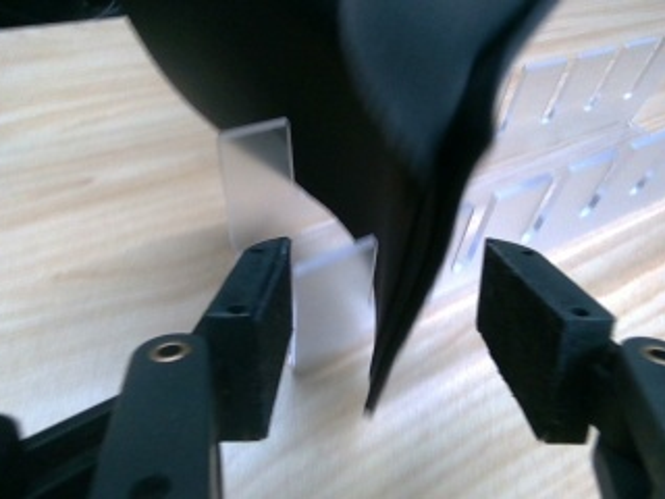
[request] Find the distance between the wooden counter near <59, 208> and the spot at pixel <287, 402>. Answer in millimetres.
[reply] About 147 mm apart.
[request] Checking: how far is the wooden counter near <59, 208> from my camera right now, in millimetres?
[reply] Maybe 219 mm.
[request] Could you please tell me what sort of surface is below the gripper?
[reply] A light wood-grain surface
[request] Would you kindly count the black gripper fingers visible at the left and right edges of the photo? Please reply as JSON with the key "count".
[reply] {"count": 2}
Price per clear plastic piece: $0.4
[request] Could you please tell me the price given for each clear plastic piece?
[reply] $0.4 per piece
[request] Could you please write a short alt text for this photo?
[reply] A black gripper and a dark, blurry object are seen above a light wooden surface with clear plastic pieces on it.
